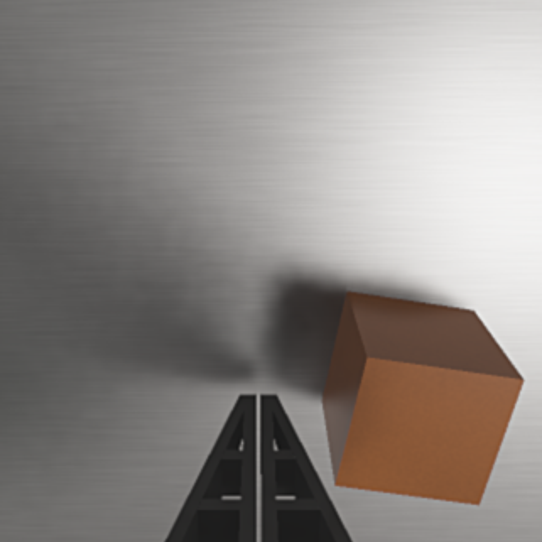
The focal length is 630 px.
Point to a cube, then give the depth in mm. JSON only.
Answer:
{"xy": [416, 399], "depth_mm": 116}

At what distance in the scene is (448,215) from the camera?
0.436 feet

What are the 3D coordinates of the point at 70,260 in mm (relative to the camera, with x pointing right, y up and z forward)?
(-44, 2, 136)

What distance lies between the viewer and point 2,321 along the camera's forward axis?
0.462 feet

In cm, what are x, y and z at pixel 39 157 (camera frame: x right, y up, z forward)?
(-4.7, 2.3, 12.7)

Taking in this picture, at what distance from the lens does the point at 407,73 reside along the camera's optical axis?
12.2 centimetres

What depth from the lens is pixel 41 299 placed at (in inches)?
5.47

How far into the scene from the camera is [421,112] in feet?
0.409

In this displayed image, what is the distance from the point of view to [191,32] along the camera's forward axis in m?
0.118

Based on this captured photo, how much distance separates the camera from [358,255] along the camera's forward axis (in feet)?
0.446

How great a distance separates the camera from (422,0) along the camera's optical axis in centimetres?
11.7
